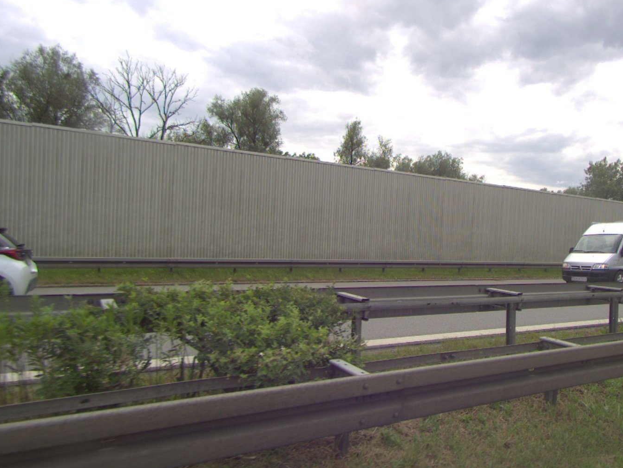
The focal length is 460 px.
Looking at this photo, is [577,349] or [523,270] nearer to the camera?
[577,349]

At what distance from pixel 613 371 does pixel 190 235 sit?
14878 millimetres

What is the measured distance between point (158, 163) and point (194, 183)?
132 cm

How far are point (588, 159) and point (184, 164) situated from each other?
77.3 meters

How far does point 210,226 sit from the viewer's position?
17.0 metres

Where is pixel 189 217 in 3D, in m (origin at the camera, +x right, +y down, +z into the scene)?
(-4.21, -0.54, 16.68)

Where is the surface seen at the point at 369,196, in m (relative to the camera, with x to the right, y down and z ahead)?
(2.52, -1.55, 19.62)

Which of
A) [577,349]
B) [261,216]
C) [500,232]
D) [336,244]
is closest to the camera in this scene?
[577,349]

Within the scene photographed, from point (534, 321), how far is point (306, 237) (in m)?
12.2

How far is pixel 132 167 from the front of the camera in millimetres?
15897

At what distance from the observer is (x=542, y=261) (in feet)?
71.8

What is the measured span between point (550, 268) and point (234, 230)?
52.1 feet

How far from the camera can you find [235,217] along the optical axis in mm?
17294

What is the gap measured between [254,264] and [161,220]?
11.4ft

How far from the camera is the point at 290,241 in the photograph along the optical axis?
59.8ft

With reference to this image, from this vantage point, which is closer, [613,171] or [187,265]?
[187,265]

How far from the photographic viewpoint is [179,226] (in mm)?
16550

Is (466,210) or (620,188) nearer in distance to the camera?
(466,210)

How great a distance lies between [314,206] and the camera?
18614 mm

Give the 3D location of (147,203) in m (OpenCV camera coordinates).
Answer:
(-5.45, -0.97, 16.12)

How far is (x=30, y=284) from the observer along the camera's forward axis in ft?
27.3

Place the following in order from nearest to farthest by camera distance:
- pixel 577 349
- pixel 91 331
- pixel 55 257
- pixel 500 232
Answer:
pixel 91 331 → pixel 577 349 → pixel 55 257 → pixel 500 232

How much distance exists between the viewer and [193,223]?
54.8 ft
